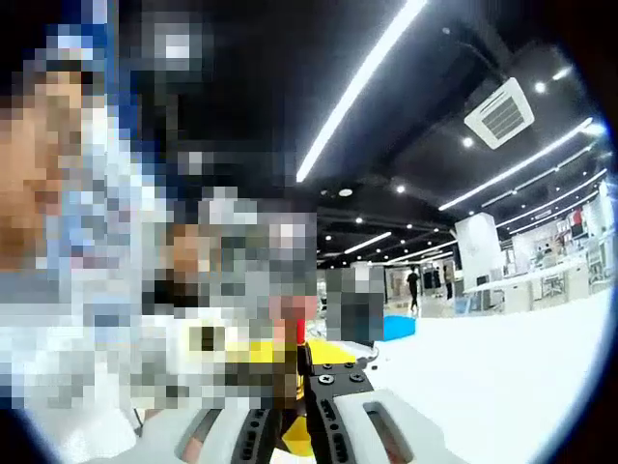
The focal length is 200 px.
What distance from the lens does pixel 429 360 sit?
0.49 metres

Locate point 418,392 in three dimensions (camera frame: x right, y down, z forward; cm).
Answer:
(27.6, 34.9, 31.4)

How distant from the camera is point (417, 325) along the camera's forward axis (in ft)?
3.45

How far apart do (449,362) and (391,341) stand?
1.363 feet

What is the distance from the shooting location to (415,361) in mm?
510

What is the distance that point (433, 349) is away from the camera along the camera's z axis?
0.57 metres

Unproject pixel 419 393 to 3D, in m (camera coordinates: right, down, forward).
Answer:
(0.275, 0.347, 0.308)

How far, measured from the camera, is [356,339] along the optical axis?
29.62 inches

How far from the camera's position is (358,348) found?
72.1 cm

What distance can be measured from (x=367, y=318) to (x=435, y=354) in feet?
1.04

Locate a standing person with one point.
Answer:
(413, 285)

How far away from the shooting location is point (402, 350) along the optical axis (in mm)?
656

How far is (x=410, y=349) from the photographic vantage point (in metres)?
0.64
